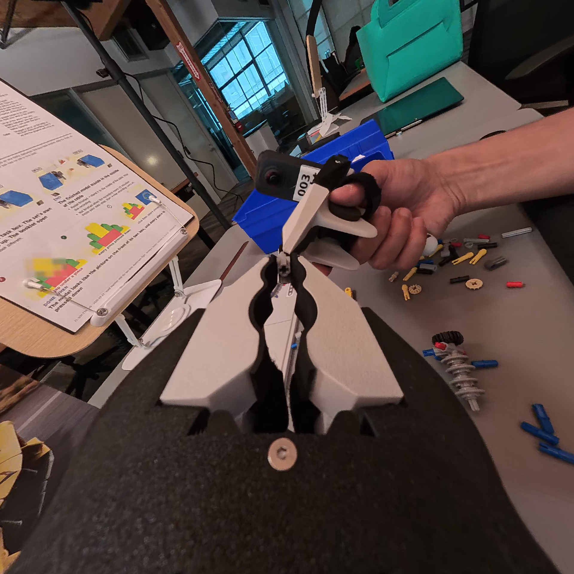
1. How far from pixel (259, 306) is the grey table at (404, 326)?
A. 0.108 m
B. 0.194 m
B
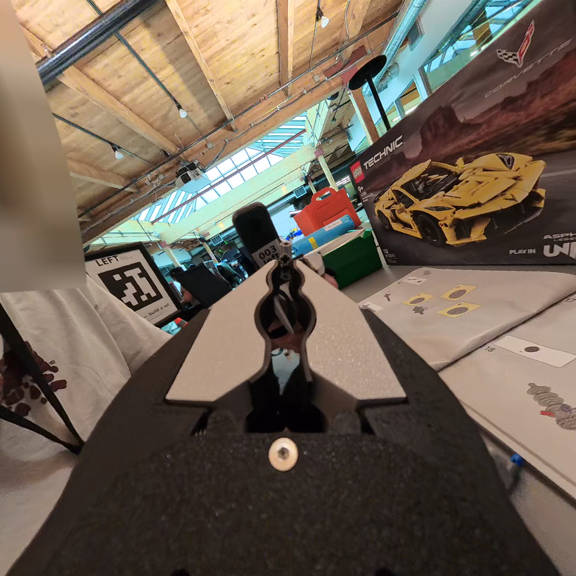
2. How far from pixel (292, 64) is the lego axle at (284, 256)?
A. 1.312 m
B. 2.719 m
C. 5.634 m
C
